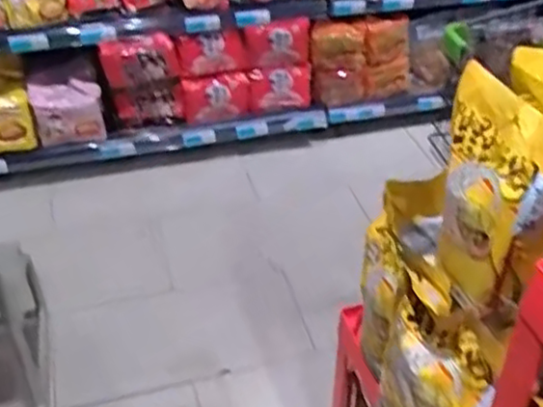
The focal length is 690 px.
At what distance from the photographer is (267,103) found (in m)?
2.378

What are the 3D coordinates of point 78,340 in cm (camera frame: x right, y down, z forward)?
(-50.6, 36.0, 183.1)

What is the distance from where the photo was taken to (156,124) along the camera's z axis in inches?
92.33

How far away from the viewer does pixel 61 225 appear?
244.3 cm

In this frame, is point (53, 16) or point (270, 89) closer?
point (53, 16)

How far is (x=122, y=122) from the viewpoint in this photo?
2303 millimetres

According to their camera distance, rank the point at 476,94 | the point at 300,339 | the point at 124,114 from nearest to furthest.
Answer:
the point at 476,94
the point at 300,339
the point at 124,114

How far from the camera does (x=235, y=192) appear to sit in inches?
97.12

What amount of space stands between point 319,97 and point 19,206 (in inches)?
43.04

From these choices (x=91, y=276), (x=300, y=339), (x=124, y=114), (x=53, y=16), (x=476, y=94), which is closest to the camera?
(x=476, y=94)

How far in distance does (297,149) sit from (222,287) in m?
0.748

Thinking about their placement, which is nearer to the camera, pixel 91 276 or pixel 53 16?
pixel 53 16

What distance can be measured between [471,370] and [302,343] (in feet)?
3.589

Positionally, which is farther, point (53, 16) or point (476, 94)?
point (53, 16)

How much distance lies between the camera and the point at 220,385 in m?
1.755

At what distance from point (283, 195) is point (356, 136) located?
335 mm

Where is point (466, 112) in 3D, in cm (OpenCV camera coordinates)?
(20.0, -9.4, 70.4)

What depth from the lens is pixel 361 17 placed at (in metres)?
2.304

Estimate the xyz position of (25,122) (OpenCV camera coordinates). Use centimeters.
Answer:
(-76.2, -25.3, 217.2)

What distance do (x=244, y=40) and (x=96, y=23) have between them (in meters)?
0.461

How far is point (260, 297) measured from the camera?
180.3 centimetres

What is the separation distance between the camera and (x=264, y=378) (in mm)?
1784

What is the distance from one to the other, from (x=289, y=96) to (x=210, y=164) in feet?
1.194
